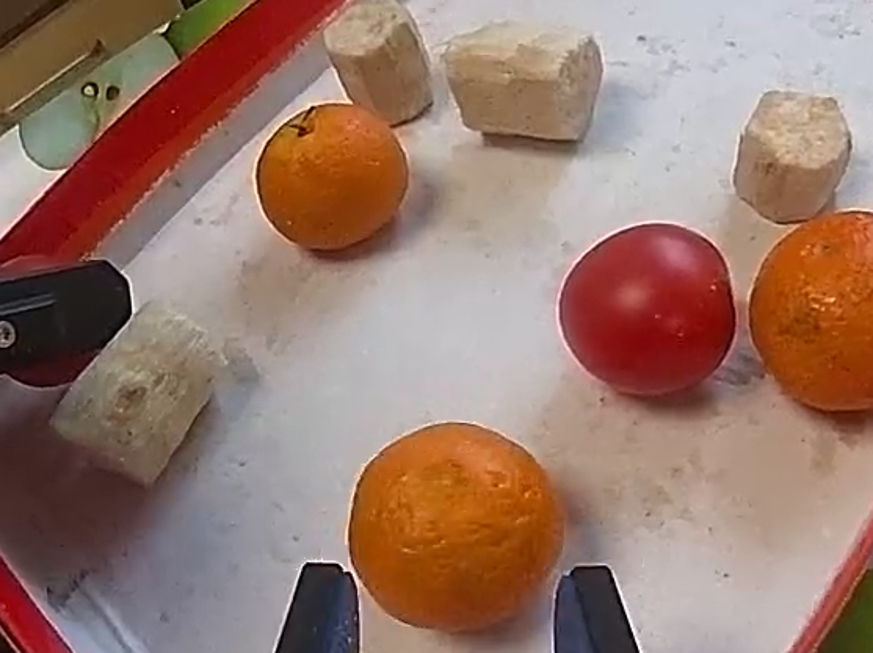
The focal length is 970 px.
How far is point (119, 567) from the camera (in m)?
0.195
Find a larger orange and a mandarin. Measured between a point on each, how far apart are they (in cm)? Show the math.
Larger orange: pixel (847, 310), depth ≈ 15.2 cm
Mandarin: pixel (455, 525), depth ≈ 14.8 cm
Difference in the image plane ≈ 7.4 cm
Depth difference = 15.2 − 14.8 = 0.4 cm
Distance = √(difference in the image plane² + depth difference²) = √(7.4² + 0.4²) = 7.4 cm
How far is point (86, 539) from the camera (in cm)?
20.2
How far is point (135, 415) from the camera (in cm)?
18.8
